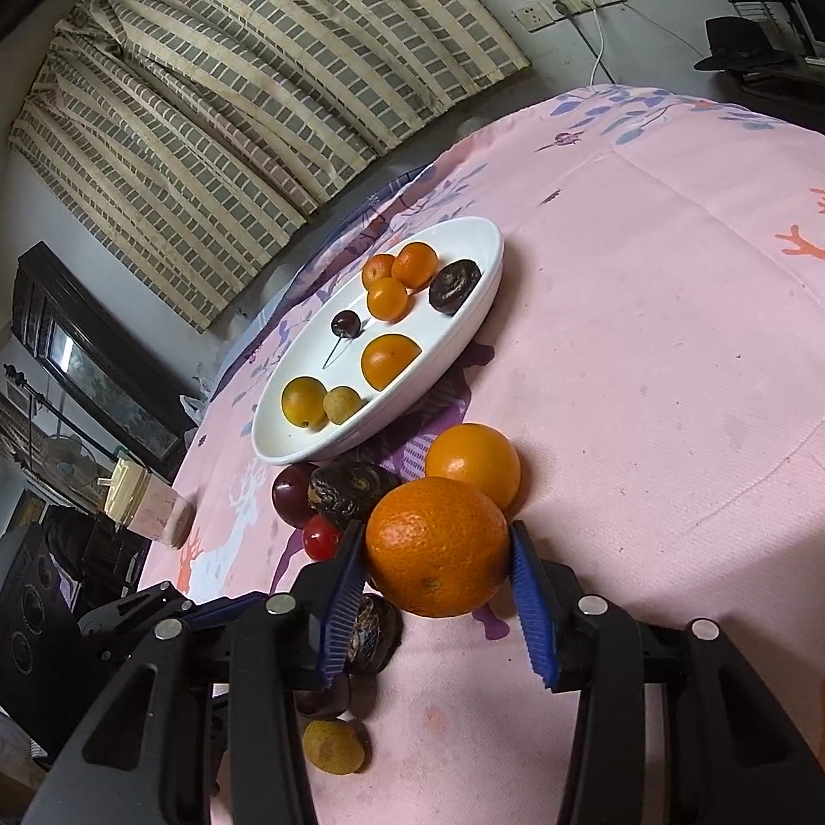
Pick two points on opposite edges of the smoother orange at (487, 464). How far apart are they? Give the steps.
Actual span ≈ 3.6 cm
Opposite edges: (434, 441), (521, 479)
Span in pixels = √((521 − 434)² + (479 − 441)²) = 95 px
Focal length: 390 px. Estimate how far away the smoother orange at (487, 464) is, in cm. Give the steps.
Depth = focal length × actual span / span in pixels = 390 × 3.6 / 95 = 14.8 cm
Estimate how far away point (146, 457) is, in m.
1.643
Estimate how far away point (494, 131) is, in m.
0.505
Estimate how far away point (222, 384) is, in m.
0.675
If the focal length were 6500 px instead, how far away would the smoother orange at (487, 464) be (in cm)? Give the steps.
Depth = focal length × actual span / span in pixels = 6500 × 3.6 / 95 = 246.3 cm
